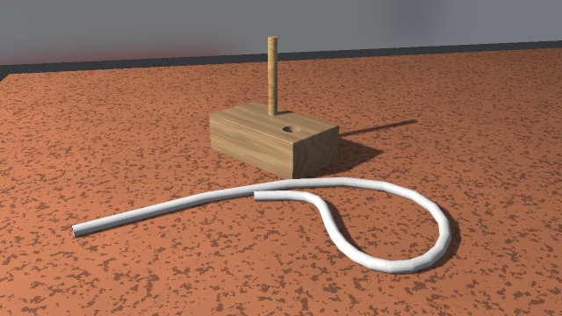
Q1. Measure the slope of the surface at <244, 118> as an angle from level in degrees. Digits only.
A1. 0

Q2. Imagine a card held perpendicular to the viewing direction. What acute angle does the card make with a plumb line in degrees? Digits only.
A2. 23

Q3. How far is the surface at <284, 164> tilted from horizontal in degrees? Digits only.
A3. 90

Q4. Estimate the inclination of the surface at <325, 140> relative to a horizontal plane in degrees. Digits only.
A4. 90

